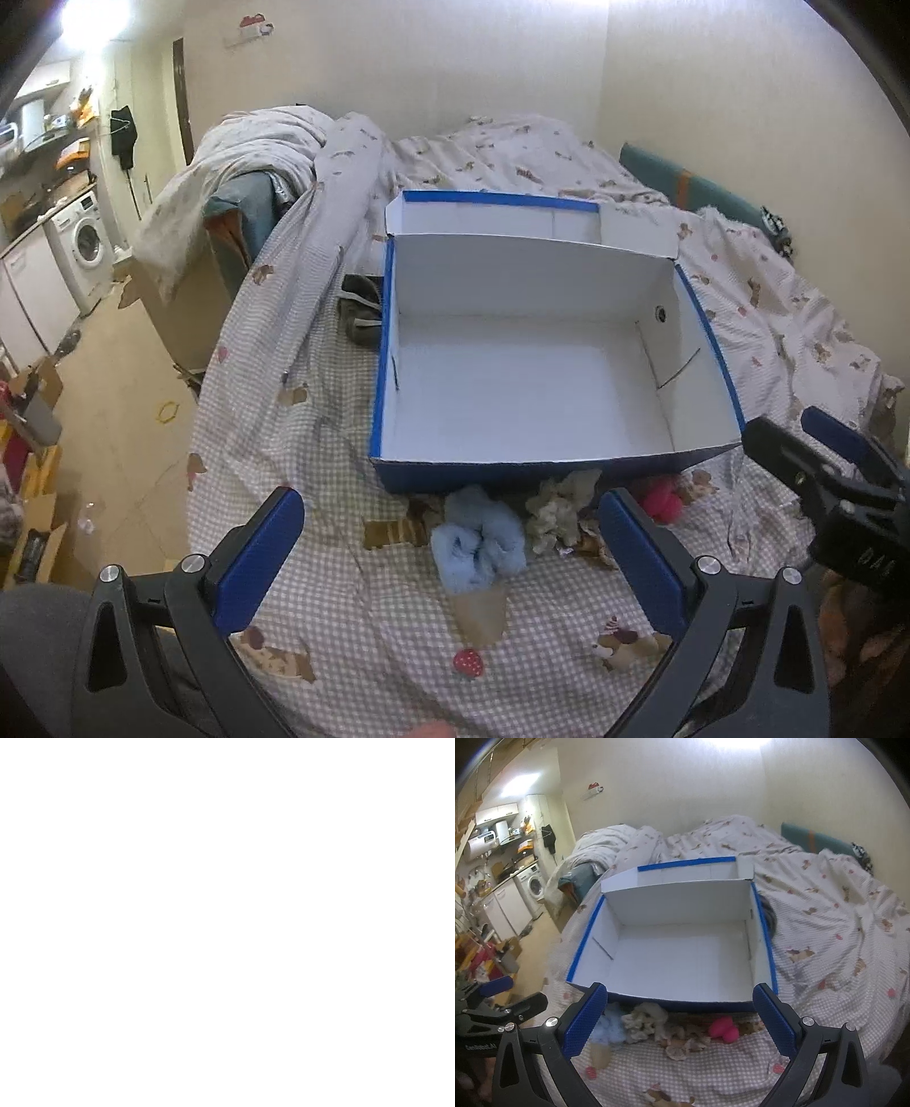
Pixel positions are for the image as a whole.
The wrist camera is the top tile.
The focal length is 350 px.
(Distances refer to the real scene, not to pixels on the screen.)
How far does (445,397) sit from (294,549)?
0.218 meters

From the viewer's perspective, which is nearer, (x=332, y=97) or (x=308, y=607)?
(x=308, y=607)

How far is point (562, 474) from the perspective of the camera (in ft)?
0.823

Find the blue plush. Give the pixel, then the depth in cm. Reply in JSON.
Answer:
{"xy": [473, 540], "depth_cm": 25.1}

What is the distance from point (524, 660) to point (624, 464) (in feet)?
0.558

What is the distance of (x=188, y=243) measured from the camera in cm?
52.9

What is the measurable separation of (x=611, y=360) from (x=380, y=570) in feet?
1.162

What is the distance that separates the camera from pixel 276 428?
1.146 feet

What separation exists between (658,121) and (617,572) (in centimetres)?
177.1

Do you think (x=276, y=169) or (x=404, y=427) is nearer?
(x=404, y=427)

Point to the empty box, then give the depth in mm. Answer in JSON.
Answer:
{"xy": [706, 353], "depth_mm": 300}

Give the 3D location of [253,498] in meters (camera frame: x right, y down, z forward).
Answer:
(-0.196, 0.111, 0.295)

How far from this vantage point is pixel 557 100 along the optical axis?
1310mm

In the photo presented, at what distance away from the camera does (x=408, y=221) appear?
0.512 meters

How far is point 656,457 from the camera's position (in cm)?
23.4

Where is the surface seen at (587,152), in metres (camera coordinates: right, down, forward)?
(0.555, -0.954, 1.113)

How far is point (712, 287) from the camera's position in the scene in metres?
0.620

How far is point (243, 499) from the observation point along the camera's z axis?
0.972ft

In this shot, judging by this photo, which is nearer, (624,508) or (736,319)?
(624,508)
